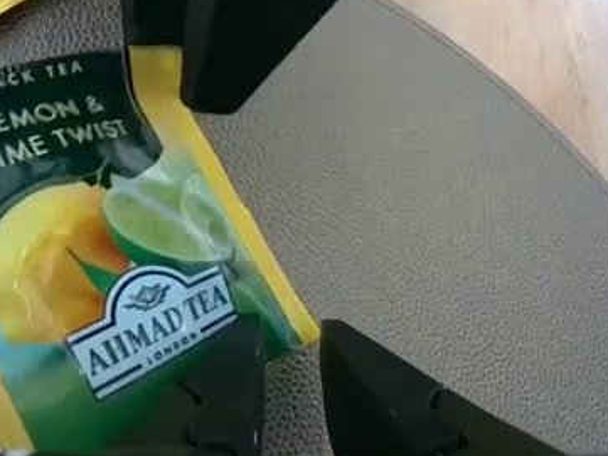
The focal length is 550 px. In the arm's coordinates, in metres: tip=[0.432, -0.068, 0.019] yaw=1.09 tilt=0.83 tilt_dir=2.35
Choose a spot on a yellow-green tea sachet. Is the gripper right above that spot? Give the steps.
Yellow-green tea sachet: at (74, 258)
Going straight down, the gripper lands at: (290, 344)
Error right in the picture ≈ -0.044 m
Error up in the picture ≈ 0.011 m
Picture right, in the arm's axes = (cos(yaw), sin(yaw)) = (cos(1.09), sin(1.09)) = (0.462, 0.887)
Picture up, in the arm's axes = (-sin(yaw), cos(yaw)) = (-0.887, 0.462)
Move = error right * picture right + error up * picture up = -0.044 * (0.462, 0.887) + 0.011 * (-0.887, 0.462) = (-0.030, -0.034) m
Target = tip + move = (0.432, -0.068) + (-0.030, -0.034) = (0.402, -0.102) m
Length of the move = sqrt((-0.030)^2 + (-0.034)^2) = 0.045 m
Lined up (within 0.02 m)? 0.045 >= 0.02, so no
